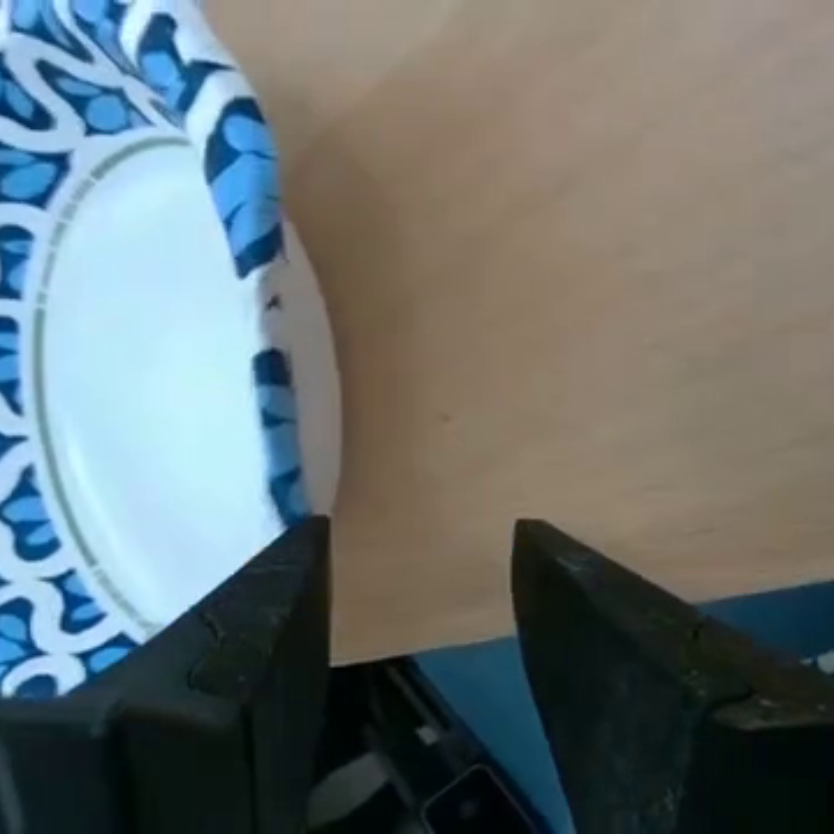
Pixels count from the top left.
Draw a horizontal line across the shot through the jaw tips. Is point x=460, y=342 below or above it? above
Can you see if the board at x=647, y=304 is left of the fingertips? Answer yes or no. no
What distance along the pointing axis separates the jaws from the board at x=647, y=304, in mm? 18
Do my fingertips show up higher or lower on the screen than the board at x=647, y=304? lower
